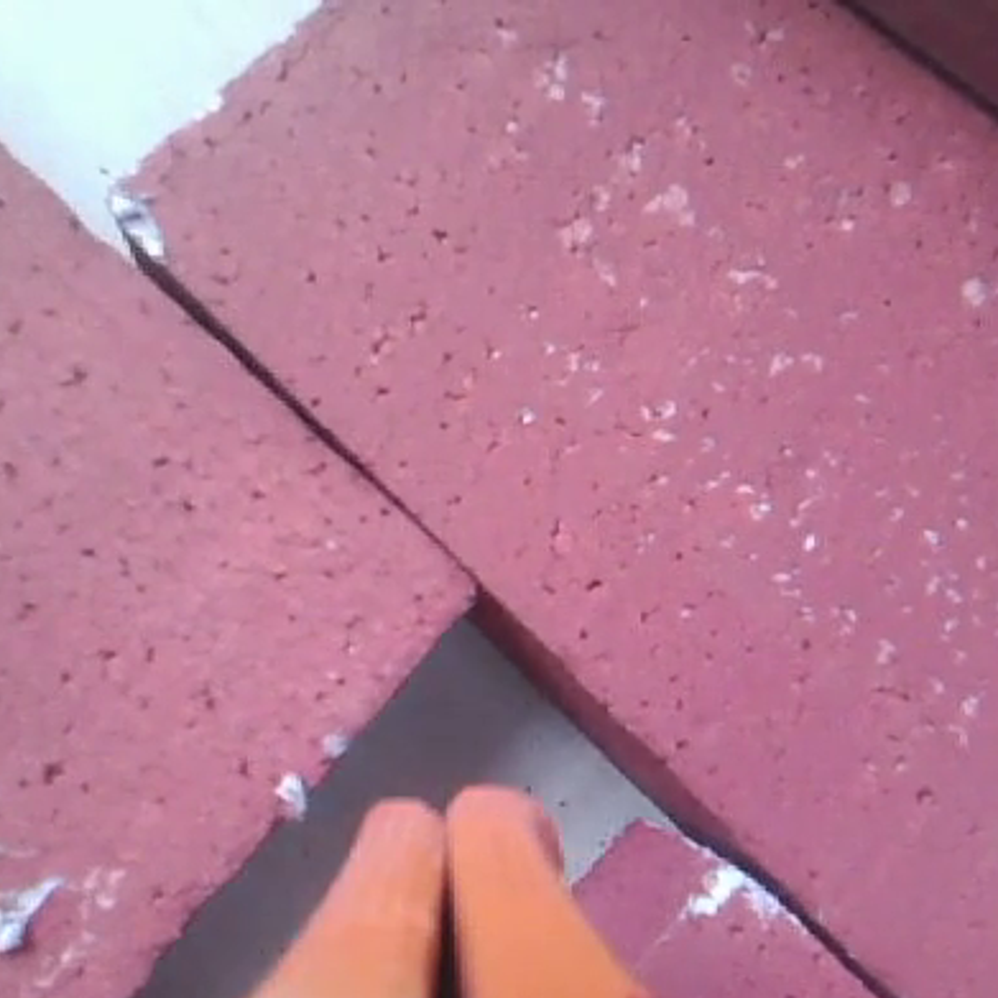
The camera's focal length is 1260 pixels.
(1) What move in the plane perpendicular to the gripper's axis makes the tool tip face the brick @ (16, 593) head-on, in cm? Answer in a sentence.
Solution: Move the gripper 5.7 cm to the left and 0.9 cm up.
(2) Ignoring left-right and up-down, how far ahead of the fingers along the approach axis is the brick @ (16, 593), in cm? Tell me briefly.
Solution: 5.4 cm in the pointing direction.
